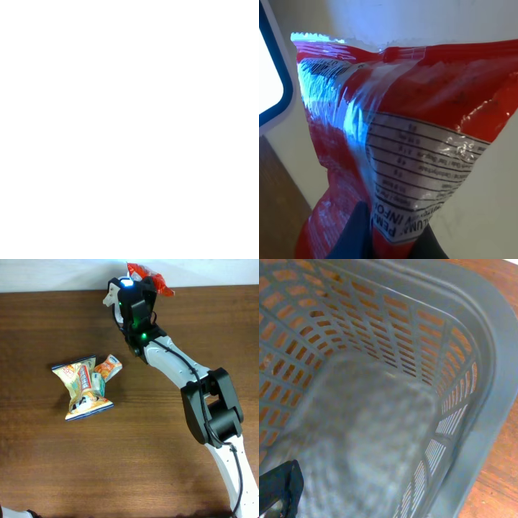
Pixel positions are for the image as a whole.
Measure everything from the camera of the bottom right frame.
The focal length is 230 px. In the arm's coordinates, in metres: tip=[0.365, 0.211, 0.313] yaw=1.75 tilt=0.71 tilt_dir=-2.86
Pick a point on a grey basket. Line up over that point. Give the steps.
Grey basket: at (504, 367)
Going straight down, the gripper lands at: (434, 453)
Gap right in the image ≈ 0.050 m
Gap up in the image ≈ 0.057 m
Image right, in the arm's axes = (cos(yaw), sin(yaw)) = (cos(1.75), sin(1.75)) = (-0.178, 0.984)
Image up, in the arm's axes = (-sin(yaw), cos(yaw)) = (-0.984, -0.178)
Move = gap right × image right + gap up × image up = 0.050 × (-0.178, 0.984) + 0.057 × (-0.984, -0.178) = (-0.065, 0.039) m
Goal = tip + move = (0.365, 0.211) + (-0.065, 0.039) = (0.300, 0.250) m
Distance to move = √((-0.065)² + 0.039²) = 0.076 m
Lined up already (within 0.02 m)? 0.076 ≥ 0.02, so no
